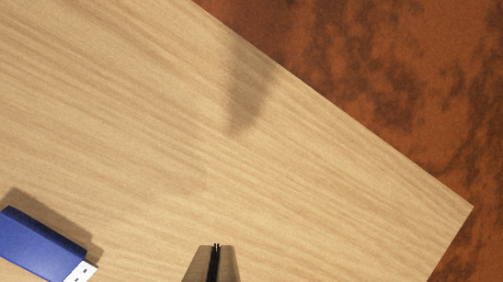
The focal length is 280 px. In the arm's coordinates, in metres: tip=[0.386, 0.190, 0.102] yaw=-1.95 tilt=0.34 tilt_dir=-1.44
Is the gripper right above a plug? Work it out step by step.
Plug: at (36, 248)
Where the gripper would land: (199, 212)
Error right in the image: about -0.076 m
Error up in the image: about -0.006 m
Image right, in the arm's axes = (cos(yaw), sin(yaw)) = (cos(-1.95), sin(-1.95)) = (-0.370, -0.929)
Image up, in the arm's axes = (-sin(yaw), cos(yaw)) = (0.929, -0.370)
Move = error right * image right + error up * image up = -0.076 * (-0.370, -0.929) + (-0.006) * (0.929, -0.370) = (0.023, 0.073) m
Target = tip + move = (0.386, 0.190) + (0.023, 0.073) = (0.409, 0.263) m
Distance to move = sqrt(0.023^2 + 0.073^2) = 0.077 m
Lined up (within 0.02 m)? 0.077 >= 0.02, so no
